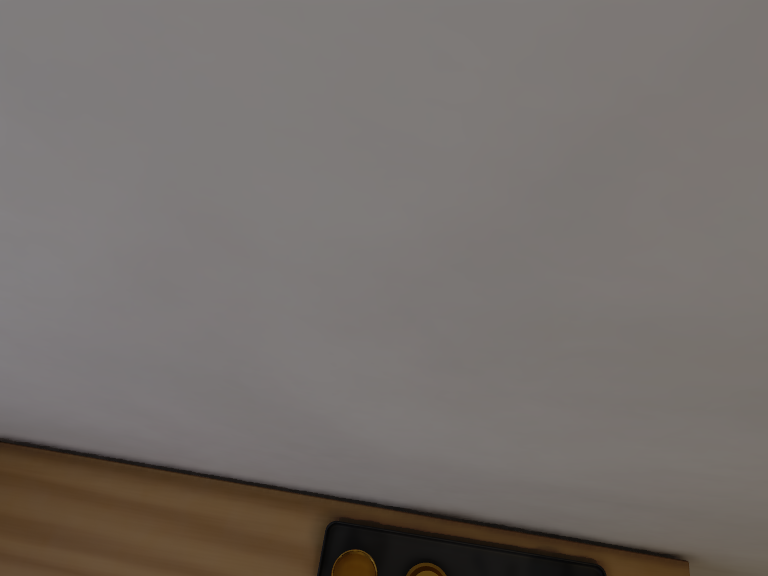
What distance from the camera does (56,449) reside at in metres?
0.867

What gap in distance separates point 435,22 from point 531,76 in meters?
0.029

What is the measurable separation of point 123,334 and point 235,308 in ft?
0.365

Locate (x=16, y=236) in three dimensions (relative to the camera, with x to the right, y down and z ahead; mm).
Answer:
(-176, -25, 275)

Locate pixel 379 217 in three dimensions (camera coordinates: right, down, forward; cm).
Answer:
(-0.2, -2.6, 21.5)

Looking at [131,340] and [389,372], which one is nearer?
[389,372]

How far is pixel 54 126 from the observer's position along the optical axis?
19.8 centimetres

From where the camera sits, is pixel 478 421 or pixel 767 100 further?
pixel 478 421

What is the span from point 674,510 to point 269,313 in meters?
0.482

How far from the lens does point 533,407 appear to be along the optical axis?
0.371m

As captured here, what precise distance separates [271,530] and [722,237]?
75.7 centimetres

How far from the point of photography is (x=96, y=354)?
0.419 m

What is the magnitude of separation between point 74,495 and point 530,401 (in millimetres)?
731

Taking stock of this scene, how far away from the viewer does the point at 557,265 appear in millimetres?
224

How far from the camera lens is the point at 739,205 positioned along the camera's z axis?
7.07 inches

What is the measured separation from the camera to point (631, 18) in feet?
0.432

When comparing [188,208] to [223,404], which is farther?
[223,404]

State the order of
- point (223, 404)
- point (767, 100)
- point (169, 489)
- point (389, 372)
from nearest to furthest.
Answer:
point (767, 100) → point (389, 372) → point (223, 404) → point (169, 489)

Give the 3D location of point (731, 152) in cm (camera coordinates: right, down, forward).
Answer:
(9.7, -3.8, 16.1)

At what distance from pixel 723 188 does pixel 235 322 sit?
24.5cm

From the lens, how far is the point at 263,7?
0.144m

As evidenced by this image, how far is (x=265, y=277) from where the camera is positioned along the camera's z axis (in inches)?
10.71

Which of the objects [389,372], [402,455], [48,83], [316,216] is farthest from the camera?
[402,455]
